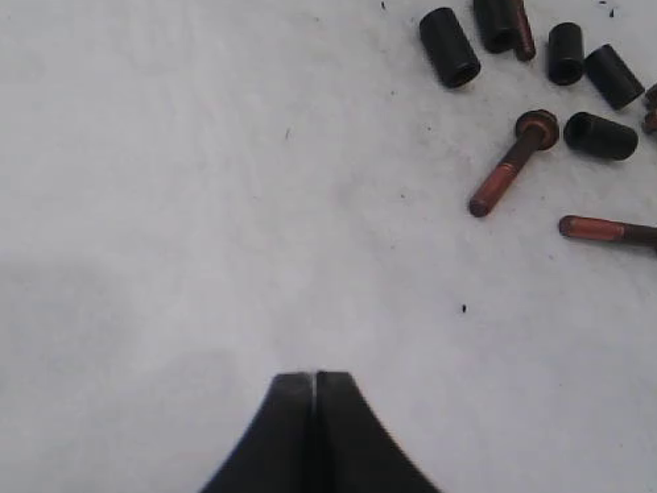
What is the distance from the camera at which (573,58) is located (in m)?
0.339

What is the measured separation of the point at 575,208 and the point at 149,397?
0.705ft

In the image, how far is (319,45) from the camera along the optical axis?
0.887ft

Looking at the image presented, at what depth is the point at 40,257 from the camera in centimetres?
17.4

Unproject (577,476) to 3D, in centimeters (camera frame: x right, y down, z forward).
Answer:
(8.5, 7.9, 22.9)

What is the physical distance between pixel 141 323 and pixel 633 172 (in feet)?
0.886

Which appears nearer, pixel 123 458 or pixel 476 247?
pixel 123 458

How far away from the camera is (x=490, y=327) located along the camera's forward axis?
241mm

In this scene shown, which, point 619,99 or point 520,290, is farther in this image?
point 619,99

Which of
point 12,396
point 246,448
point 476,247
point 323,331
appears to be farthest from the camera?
point 476,247

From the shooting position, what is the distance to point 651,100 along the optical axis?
38.1cm

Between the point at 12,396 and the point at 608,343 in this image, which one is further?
the point at 608,343

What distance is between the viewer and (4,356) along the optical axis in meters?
0.158

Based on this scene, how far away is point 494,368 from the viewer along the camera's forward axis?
0.233m

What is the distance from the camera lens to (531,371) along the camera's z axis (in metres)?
0.241

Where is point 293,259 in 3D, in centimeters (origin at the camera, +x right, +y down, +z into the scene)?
(-1.2, 0.4, 21.3)

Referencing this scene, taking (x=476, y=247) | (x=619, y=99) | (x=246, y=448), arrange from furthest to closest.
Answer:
(x=619, y=99) → (x=476, y=247) → (x=246, y=448)

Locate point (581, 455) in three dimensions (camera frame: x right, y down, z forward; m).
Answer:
(0.088, 0.073, 0.234)

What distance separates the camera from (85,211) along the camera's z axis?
18.6cm

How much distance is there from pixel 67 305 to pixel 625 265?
0.787 feet

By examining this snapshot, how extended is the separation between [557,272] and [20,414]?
209mm

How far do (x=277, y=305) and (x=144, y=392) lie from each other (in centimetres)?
5.0

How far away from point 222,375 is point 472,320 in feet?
0.328
